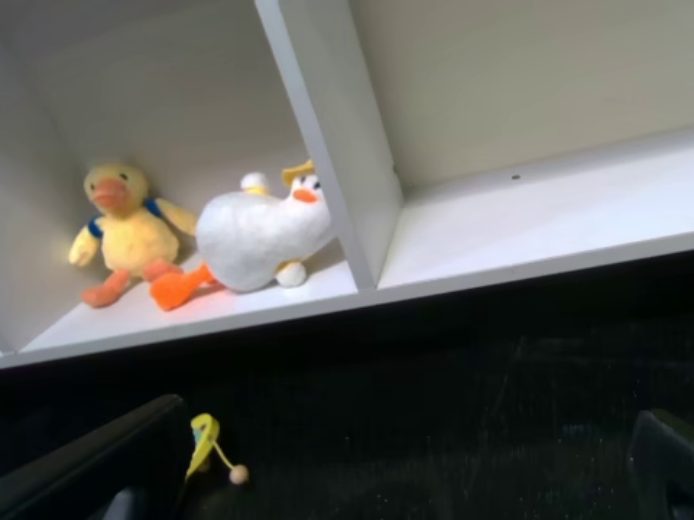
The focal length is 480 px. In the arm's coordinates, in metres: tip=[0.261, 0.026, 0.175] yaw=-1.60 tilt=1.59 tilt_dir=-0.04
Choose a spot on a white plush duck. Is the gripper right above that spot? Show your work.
White plush duck: pixel (260, 233)
Where the gripper would land: below the image
Error right in the image ≈ -0.129 m
Error up in the image ≈ 0.237 m
Image right, in the arm's axes = (cos(yaw), sin(yaw)) = (cos(-1.60), sin(-1.60)) = (-0.029, -1.000)
Image up, in the arm's axes = (-sin(yaw), cos(yaw)) = (1.000, -0.029)
Move = error right × image right + error up × image up = -0.129 × (-0.029, -1.000) + 0.237 × (1.000, -0.029) = (0.241, 0.122) m
Target = tip + move = (0.261, 0.026) + (0.241, 0.122) = (0.502, 0.148) m
Distance to move = √(0.241² + 0.122²) = 0.270 m
Lined up (within 0.02 m)? 0.270 ≥ 0.02, so no
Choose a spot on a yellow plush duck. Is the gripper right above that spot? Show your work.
Yellow plush duck: pixel (138, 240)
Where the gripper would land: below the image
Error right in the image ≈ -0.280 m
Error up in the image ≈ 0.316 m
Image right, in the arm's axes = (cos(yaw), sin(yaw)) = (cos(-1.60), sin(-1.60)) = (-0.029, -1.000)
Image up, in the arm's axes = (-sin(yaw), cos(yaw)) = (1.000, -0.029)
Move = error right × image right + error up × image up = -0.280 × (-0.029, -1.000) + 0.316 × (1.000, -0.029) = (0.324, 0.271) m
Target = tip + move = (0.261, 0.026) + (0.324, 0.271) = (0.585, 0.297) m
Distance to move = √(0.324² + 0.271²) = 0.422 m
Lined up (within 0.02 m)? 0.422 ≥ 0.02, so no
